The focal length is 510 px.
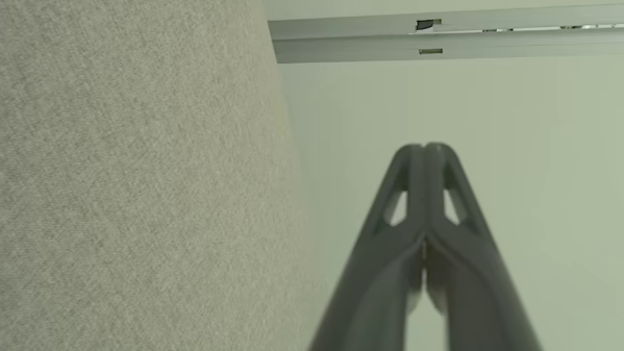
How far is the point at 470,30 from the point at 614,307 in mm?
614

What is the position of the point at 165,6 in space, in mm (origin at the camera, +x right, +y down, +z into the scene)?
(-73, -86, 264)

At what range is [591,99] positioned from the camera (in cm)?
67.8

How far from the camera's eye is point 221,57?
323mm

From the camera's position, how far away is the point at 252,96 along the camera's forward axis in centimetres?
37.0

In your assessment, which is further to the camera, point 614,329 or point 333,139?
point 614,329

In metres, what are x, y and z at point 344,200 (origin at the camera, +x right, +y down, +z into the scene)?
(0.058, 0.041, 0.879)

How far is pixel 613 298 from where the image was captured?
878 mm

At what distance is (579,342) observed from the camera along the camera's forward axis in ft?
3.13

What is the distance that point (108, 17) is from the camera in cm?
22.6

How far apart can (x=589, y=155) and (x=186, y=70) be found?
669 millimetres

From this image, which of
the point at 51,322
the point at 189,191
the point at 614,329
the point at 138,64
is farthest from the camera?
the point at 614,329

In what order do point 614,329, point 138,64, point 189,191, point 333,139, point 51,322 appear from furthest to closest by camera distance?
point 614,329 → point 333,139 → point 189,191 → point 138,64 → point 51,322

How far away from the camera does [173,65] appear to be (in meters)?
0.27

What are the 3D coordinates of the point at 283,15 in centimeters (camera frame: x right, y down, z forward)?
(-3.9, -23.1, 72.4)

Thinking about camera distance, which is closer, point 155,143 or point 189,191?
point 155,143

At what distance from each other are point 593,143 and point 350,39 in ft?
1.33

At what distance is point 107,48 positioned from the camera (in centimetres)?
22.6

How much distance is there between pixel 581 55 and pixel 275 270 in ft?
1.73

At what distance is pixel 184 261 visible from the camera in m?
0.28

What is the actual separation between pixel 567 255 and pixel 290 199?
628mm

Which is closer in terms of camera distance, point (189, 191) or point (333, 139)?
point (189, 191)

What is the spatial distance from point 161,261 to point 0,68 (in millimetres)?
120
